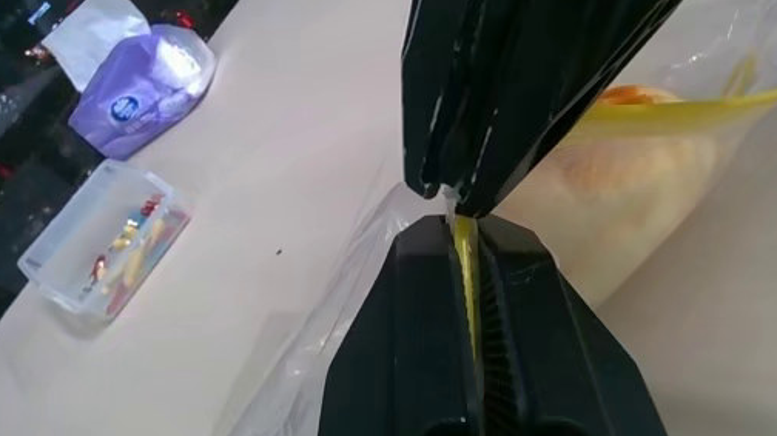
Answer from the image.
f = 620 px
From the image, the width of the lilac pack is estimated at 8 centimeters.
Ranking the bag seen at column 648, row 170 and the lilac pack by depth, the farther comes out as the lilac pack.
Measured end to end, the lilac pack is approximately 14 centimeters.
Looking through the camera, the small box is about 45 centimeters away.
